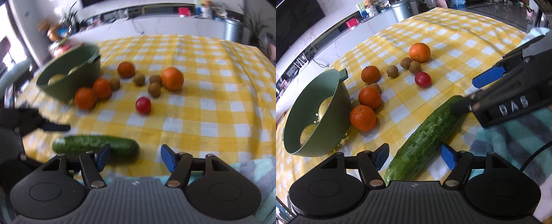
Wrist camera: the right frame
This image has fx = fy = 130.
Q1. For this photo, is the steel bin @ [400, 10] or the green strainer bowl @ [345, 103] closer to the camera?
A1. the green strainer bowl

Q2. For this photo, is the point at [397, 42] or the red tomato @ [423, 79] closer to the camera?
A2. the red tomato @ [423, 79]

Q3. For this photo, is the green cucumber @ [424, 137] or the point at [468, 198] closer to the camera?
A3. the point at [468, 198]

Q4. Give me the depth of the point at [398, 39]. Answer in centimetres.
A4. 37.7 cm

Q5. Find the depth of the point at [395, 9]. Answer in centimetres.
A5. 117.3 cm

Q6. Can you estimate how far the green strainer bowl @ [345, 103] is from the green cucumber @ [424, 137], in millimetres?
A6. 144 mm

